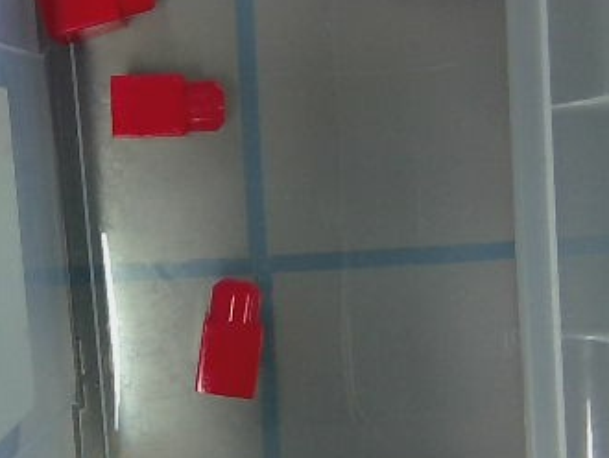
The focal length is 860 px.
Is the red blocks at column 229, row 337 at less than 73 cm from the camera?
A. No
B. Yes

B

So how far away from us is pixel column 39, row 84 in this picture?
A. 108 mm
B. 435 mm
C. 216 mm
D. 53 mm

B

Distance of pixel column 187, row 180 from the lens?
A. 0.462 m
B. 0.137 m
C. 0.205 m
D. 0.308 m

A

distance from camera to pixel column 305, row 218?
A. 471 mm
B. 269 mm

A

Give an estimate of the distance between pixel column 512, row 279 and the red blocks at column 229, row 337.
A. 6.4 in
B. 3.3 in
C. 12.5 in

A

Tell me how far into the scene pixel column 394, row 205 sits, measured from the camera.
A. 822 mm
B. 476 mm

B

